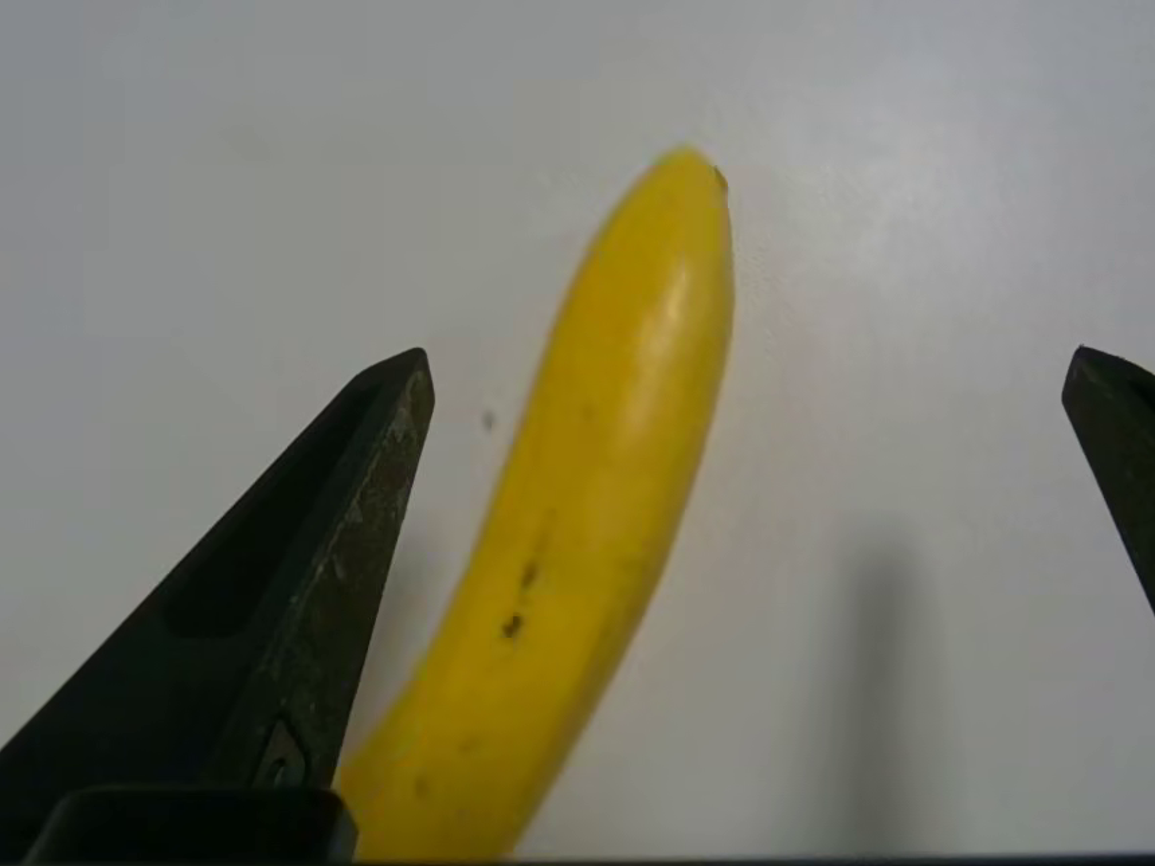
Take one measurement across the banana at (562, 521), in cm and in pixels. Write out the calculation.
Actual size ≈ 3.3 cm
Edges: (496, 490), (661, 568)
Size in the image = √((661 - 496)² + (568 - 490)²) = 183 px
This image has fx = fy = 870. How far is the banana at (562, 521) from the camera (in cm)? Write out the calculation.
Distance = focal length · actual size / size in the image = 870 · 3.3 / 183 = 15.7 cm
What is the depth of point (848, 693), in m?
0.183
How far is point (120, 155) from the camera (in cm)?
20.2
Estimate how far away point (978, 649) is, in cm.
18.3
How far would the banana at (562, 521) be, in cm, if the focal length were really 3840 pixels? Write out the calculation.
Distance = focal length · actual size / size in the image = 3840 · 3.3 / 183 = 69.2 cm
